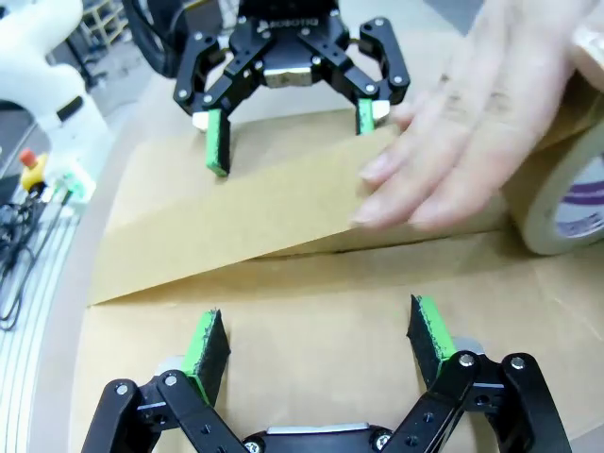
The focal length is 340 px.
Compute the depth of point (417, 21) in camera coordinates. 2343 mm or so.
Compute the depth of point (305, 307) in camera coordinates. 163 mm or so.
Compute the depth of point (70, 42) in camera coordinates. 2273 mm or so.
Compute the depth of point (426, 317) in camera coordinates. 118 mm or so.
